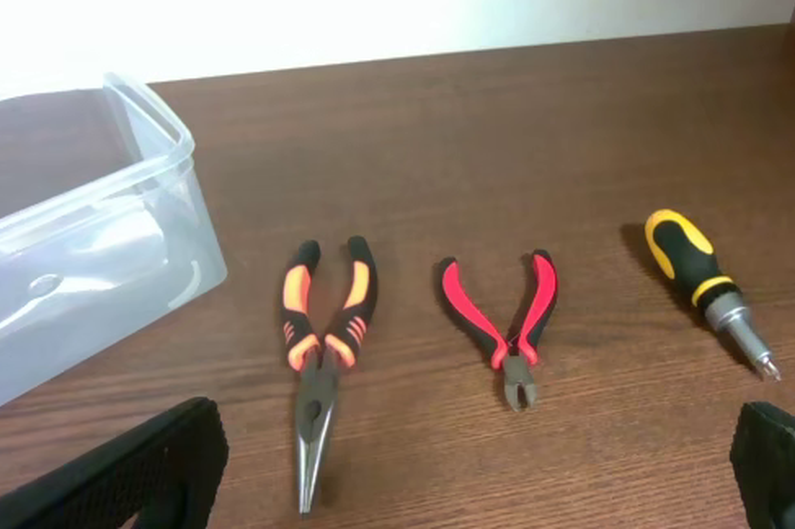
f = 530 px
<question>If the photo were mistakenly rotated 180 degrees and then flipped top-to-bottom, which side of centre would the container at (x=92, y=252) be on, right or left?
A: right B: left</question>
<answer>A</answer>
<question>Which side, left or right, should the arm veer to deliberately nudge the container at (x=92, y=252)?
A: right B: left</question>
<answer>B</answer>
